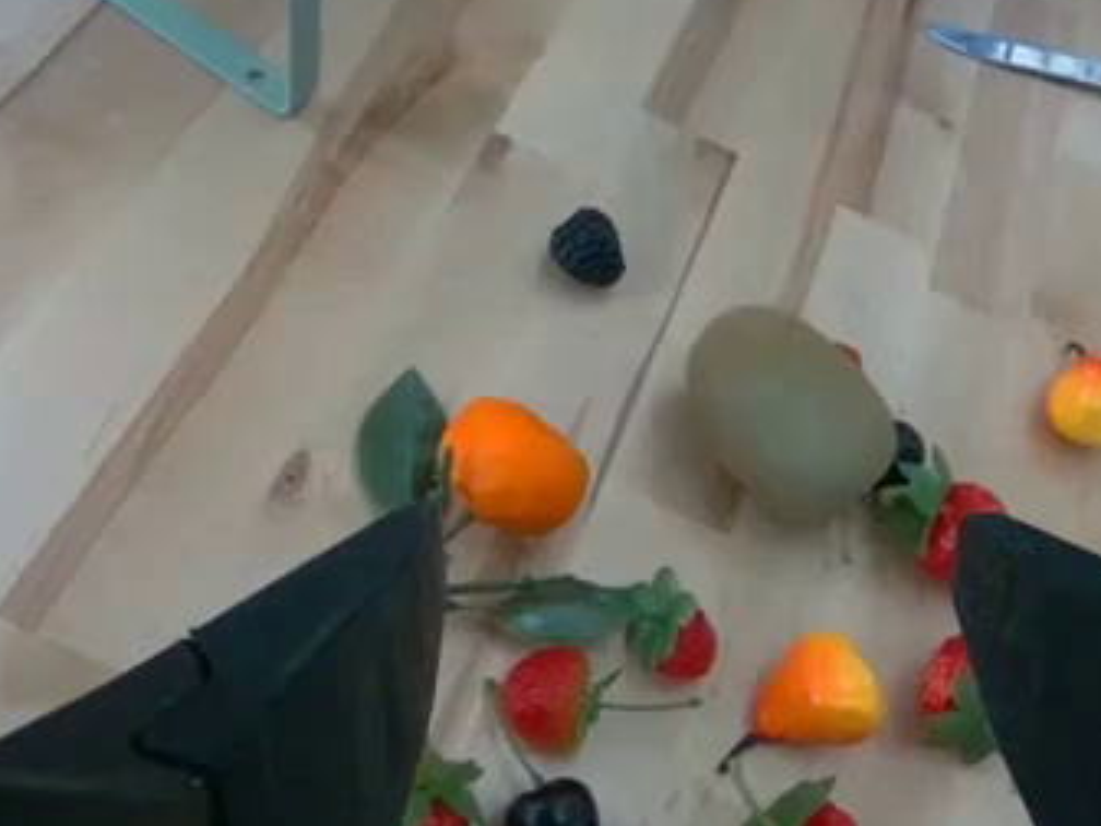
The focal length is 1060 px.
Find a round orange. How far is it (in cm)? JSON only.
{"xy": [522, 473], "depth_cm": 28.6}
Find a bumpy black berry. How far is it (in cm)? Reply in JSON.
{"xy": [588, 240], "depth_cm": 35.7}
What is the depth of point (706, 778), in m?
0.29
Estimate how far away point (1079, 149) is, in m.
0.48
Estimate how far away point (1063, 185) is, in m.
0.46
